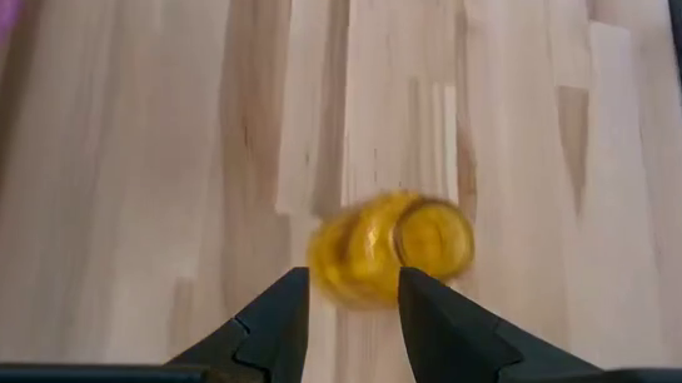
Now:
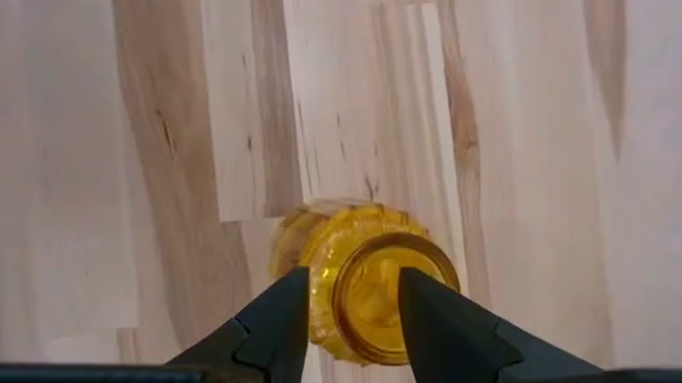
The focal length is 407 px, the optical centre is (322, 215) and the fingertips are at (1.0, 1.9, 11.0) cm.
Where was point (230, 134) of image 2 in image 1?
[294, 147]
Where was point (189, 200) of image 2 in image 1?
[253, 192]
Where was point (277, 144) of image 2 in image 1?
[328, 162]
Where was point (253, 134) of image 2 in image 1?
[311, 151]
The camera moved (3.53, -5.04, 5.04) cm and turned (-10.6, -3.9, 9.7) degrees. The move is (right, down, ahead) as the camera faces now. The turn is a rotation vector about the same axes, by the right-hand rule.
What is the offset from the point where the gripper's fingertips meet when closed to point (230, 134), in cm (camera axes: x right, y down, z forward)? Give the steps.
Same point in image 1: (294, 147)
Lens distortion: small
Without the rotation = (294, 147) rotated by (10.6, 3.9, -9.7) degrees = (303, 71)
Parallax in x = 303 - 230 = 73 px
Pixels from centre = 303 - 322 = -19 px
Depth = (focal length * move right - pixels from centre * move ahead) / parallax = (407 * 3.53 - (-19) * 5.04) / 73 = (1436.71 - (-95.76)) / 73 = 1532.47 / 73 = 21.0 cm
Right of the camera = (x - centre x) * depth / focal length = (230 - 322) * 21.0 / 407 = -4.7 cm
Down from the camera = (y - centre y) * depth / focal length = (134 - 215) * 21.0 / 407 = -4.2 cm
From the fingertips = (right, down, depth) - fingertips = (-4.7, -4.2, 21.0) - (1.0, 1.9, 11.0) = (-5.7, -6.1, 10.0) cm
Is that point where the fingertips would close? no
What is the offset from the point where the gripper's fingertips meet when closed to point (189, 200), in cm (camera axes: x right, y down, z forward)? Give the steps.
Same point in image 1: (253, 192)
Lens distortion: small
Without the rotation = (253, 192) rotated by (10.6, 3.9, -9.7) degrees = (270, 126)
Parallax in x = 270 - 189 = 81 px
Pixels from centre = 270 - 322 = -52 px
Depth = (focal length * move right - pixels from centre * move ahead) / parallax = (407 * 3.53 - (-52) * 5.04) / 81 = (1436.71 - (-262.08)) / 81 = 1698.79 / 81 = 21.0 cm
Right of the camera = (x - centre x) * depth / focal length = (189 - 322) * 21.0 / 407 = -6.9 cm
Down from the camera = (y - centre y) * depth / focal length = (200 - 215) * 21.0 / 407 = -0.8 cm
From the fingertips = (right, down, depth) - fingertips = (-6.9, -0.8, 21.0) - (1.0, 1.9, 11.0) = (-7.9, -2.7, 10.0) cm
Is that point where the fingertips would close? no
